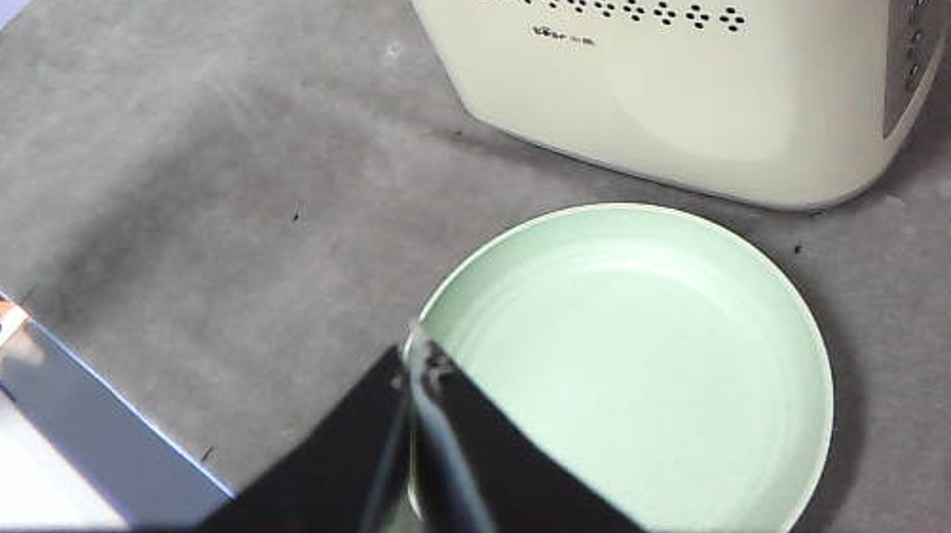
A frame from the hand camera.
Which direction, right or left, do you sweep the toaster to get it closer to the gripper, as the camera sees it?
left
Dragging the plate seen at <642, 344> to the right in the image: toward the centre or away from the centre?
away from the centre
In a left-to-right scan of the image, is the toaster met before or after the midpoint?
after
